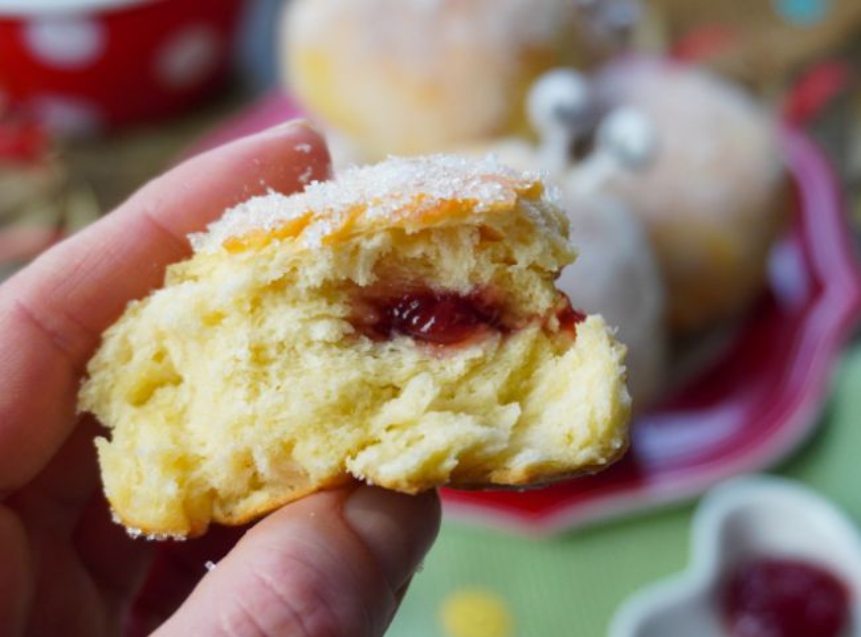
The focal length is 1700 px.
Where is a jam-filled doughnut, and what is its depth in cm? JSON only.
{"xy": [358, 351], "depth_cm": 22.9}
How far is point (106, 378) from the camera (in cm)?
24.1
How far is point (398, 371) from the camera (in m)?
0.228
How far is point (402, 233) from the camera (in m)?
0.225
